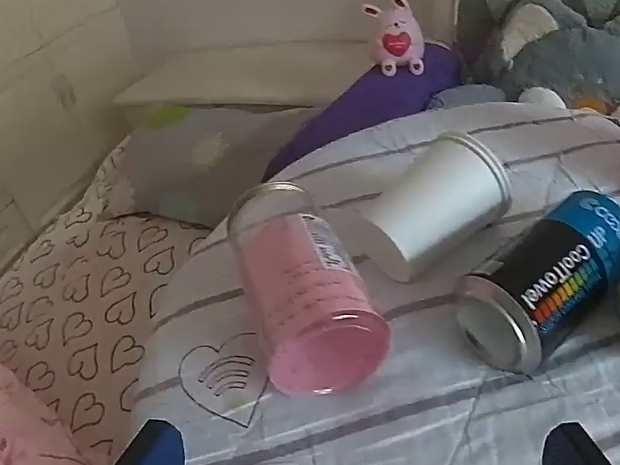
To slide the pink cup at pixel column 322, row 329 horizontally in the image until it touches the white paper cup at pixel column 456, row 188, which way does the pink cup at pixel column 322, row 329 move, left or right?
A: left
B: right
B: right

If a strip of tape covers one side edge of the picture far enough to hide the white paper cup at pixel column 456, row 188 but not the pink cup at pixel column 322, row 329, which edge is it on: left or right?
A: right
B: left
A: right

